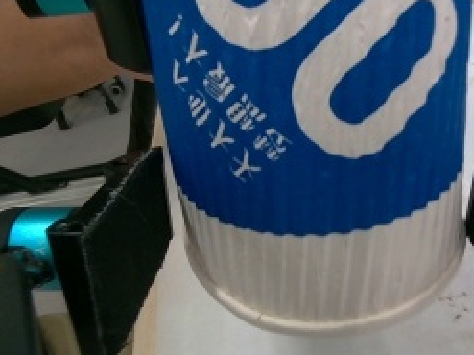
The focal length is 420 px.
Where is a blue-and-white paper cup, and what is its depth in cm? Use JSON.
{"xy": [309, 54], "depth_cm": 6.4}
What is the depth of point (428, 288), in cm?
9.0
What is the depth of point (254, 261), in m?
0.082
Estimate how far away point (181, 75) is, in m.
0.069
